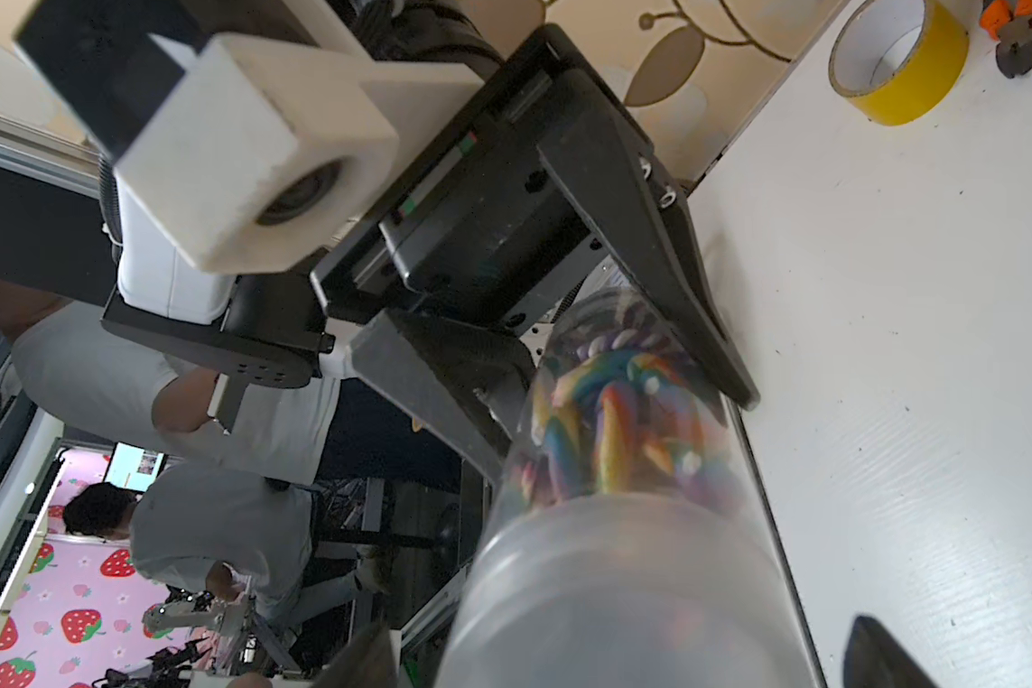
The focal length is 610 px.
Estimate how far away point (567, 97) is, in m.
0.146
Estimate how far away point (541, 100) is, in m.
0.151
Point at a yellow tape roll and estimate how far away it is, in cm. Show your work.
Location: (887, 45)
Edge pixels: (854, 12), (941, 100)
Apparent size = sqrt((941 - 854)^2 + (100 - 12)^2) = 124 px
Physical size: about 10.1 cm
Depth = focal length * physical size / apparent size = 610 * 10.1 / 124 = 49.7 cm
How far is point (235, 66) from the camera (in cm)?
8.6
